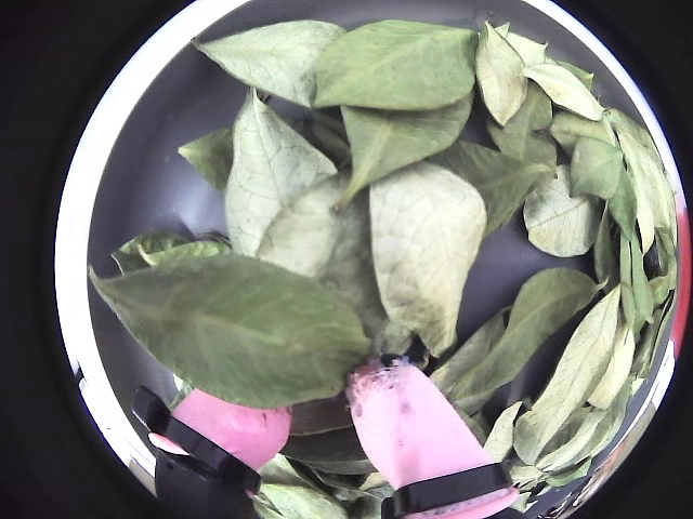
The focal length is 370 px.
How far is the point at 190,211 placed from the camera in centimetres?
11.0

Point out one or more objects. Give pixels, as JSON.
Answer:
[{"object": "leaves", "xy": [422, 243]}]
